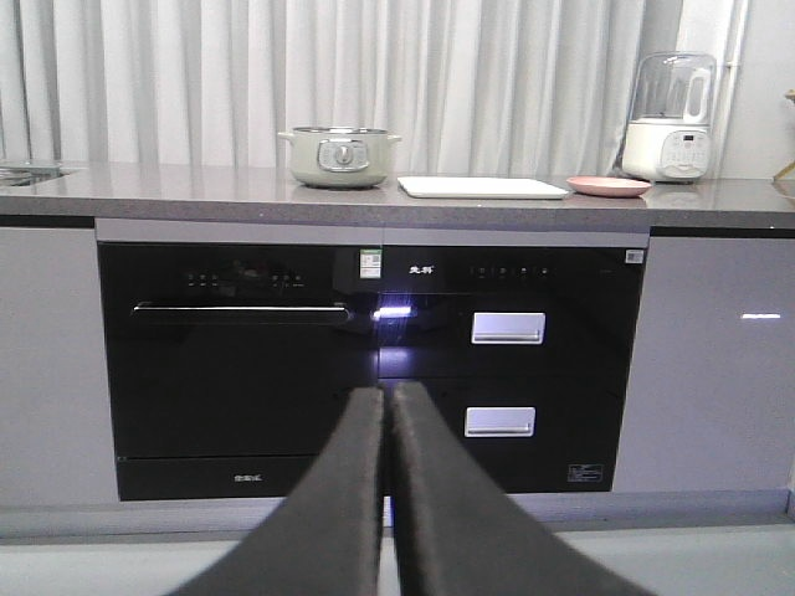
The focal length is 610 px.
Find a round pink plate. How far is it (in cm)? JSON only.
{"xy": [609, 185], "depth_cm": 144.1}
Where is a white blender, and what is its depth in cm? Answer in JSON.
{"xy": [670, 117], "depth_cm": 177.0}
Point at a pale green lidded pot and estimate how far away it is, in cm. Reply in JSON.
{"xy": [339, 157], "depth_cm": 139.0}
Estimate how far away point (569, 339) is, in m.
1.395
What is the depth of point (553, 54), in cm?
179.0
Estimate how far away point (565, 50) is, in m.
1.827
